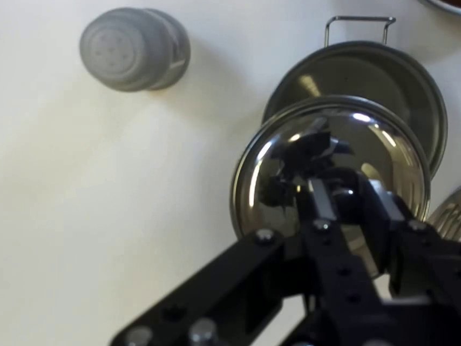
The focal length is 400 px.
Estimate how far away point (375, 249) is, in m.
0.15
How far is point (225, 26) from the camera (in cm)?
22.8
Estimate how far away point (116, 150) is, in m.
0.25
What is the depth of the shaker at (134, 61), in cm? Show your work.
Physical span ≈ 3.6 cm
Endpoints: (134, 8), (134, 91)
Span in the image = 91 − 8 = 83 px
Depth = focal length × physical span / span in the image = 400 × 3.6 / 83 = 17.3 cm
